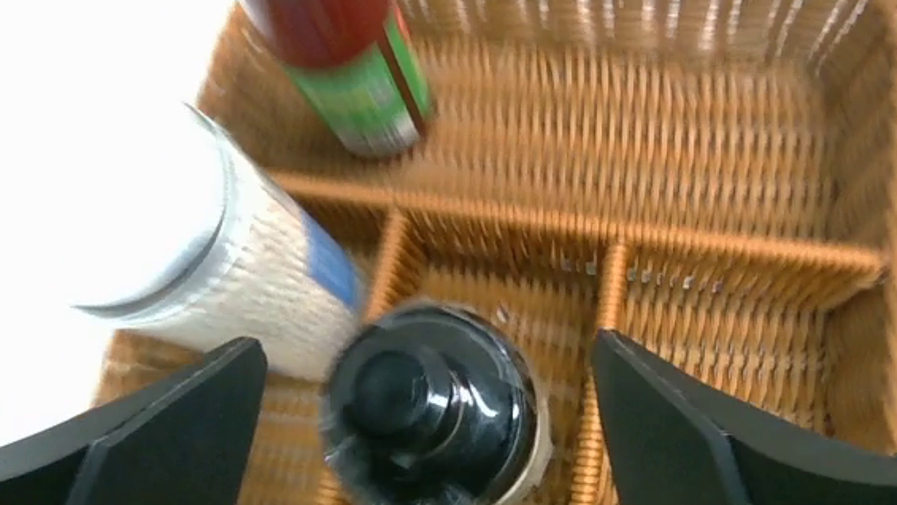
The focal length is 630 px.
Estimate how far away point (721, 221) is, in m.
0.272
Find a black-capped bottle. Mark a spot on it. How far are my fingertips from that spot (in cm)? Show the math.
Where the fingertips would meet: at (426, 348), depth ≈ 14.9 cm
Black-capped bottle: at (432, 413), depth ≈ 14.4 cm
Forward = object depth - fingertip depth = 14.4 - 14.9 = -0.5 cm
Right of the fingertips ≈ 0.2 cm
Down from the fingertips ≈ 1.4 cm
Distance = √(forward² + right² + down²) = √((-0.5)² + 0.2² + 1.4²) = 1.5 cm
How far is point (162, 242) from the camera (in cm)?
14.5
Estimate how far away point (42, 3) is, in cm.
40.1
